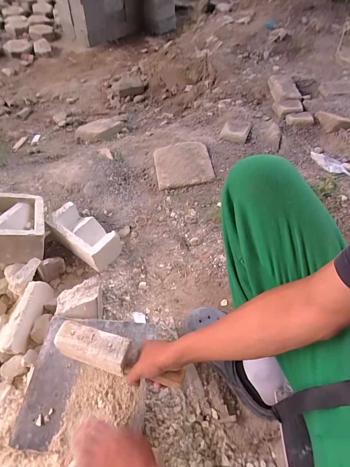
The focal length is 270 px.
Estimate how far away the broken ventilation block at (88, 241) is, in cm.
79.0
